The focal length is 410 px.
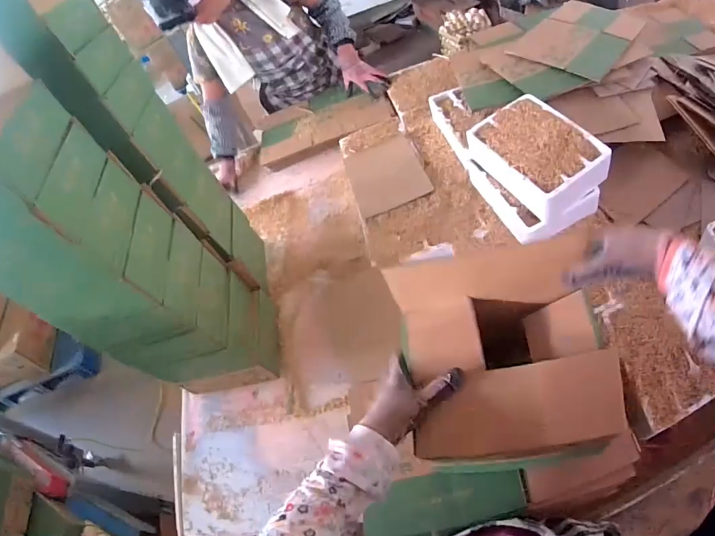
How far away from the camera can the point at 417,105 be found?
1141mm

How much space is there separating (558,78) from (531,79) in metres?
0.072

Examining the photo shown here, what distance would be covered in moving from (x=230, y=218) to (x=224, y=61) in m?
0.566

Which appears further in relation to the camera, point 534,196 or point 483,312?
point 534,196

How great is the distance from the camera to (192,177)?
0.796 meters

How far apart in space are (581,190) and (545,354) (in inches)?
14.34

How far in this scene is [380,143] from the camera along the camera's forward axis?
1.087m

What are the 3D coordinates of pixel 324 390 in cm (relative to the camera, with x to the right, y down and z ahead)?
(-6.5, 24.9, 80.8)

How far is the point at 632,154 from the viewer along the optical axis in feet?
2.421

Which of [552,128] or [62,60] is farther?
[552,128]

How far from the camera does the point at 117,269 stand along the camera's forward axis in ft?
1.747

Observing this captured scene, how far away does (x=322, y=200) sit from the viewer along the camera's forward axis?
3.713ft

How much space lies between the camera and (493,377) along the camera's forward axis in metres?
0.437

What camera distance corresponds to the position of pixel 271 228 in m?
1.135

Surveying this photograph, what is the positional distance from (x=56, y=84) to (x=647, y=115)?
3.779ft

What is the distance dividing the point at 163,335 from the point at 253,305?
25.7 centimetres

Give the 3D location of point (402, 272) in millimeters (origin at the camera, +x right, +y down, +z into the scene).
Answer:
(56, 5, 519)

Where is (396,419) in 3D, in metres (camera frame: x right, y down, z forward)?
(0.044, 0.164, 0.425)

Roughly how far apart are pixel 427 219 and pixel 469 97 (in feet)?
1.099

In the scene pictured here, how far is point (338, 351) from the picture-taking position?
859mm

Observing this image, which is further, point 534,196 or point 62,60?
point 534,196
